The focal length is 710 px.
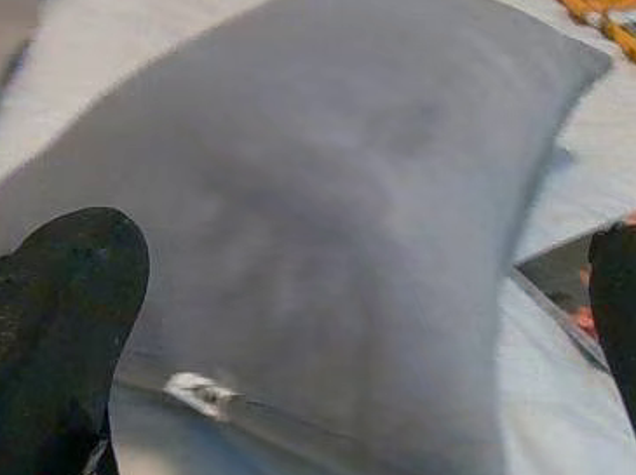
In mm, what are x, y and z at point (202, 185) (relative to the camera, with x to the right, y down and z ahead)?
(-43, -19, 267)

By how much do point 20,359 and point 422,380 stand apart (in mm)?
186

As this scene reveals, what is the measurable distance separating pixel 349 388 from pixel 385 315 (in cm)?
2.7

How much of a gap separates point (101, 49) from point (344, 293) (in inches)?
20.24

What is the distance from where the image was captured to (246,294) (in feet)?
0.823

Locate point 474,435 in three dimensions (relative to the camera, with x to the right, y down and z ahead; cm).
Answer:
(5.0, 6.4, 23.4)

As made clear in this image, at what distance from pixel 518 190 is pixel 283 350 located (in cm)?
17.4

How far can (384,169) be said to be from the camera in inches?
11.20

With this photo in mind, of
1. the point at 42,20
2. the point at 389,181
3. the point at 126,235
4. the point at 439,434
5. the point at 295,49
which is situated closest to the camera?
the point at 126,235

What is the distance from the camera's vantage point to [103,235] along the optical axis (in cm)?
8.9

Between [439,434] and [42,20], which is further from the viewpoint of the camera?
[42,20]

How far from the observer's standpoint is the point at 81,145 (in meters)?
0.298

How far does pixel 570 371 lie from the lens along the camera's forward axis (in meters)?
0.376

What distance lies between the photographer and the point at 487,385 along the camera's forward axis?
25.0 centimetres

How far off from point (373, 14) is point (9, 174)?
0.712ft

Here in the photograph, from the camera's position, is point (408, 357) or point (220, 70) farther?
point (220, 70)

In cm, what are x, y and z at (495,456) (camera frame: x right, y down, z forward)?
(5.6, 7.0, 23.2)

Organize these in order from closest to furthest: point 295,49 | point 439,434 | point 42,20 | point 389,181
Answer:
point 439,434 < point 389,181 < point 295,49 < point 42,20

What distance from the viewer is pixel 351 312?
0.245 m

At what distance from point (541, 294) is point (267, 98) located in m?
0.213

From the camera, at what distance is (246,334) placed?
24.8cm

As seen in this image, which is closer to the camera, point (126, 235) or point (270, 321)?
point (126, 235)

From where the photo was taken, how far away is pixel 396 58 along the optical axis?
0.362 metres
